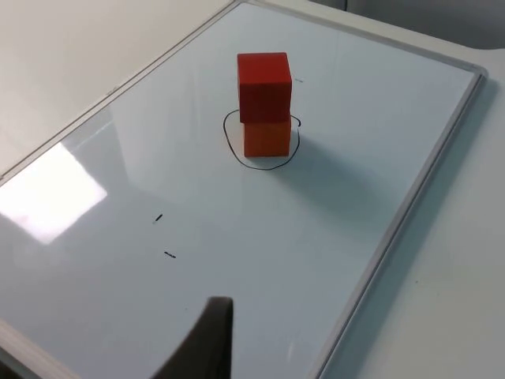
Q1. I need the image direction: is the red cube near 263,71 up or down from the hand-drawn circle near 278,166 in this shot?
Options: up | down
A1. up

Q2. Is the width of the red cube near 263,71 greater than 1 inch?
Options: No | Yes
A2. Yes

